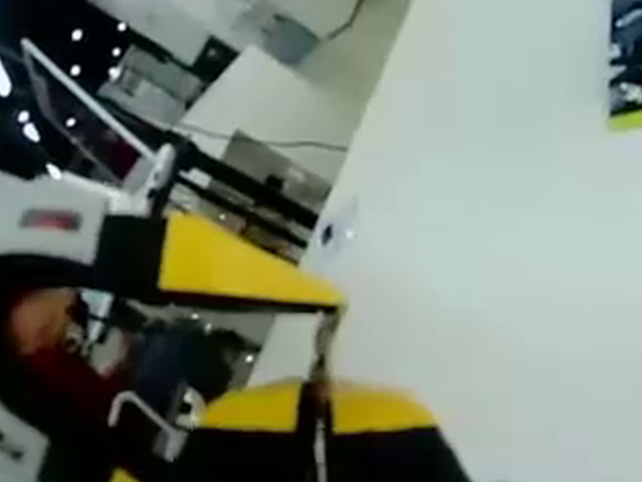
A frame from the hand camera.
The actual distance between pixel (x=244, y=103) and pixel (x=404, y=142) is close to 1.617 metres.
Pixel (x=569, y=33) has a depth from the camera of 0.296 metres.
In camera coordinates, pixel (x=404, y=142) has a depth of 0.450 metres.
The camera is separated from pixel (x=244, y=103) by 1.926 metres.
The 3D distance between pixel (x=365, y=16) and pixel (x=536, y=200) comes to 3.355 metres.
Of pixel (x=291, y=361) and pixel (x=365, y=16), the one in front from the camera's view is pixel (x=291, y=361).
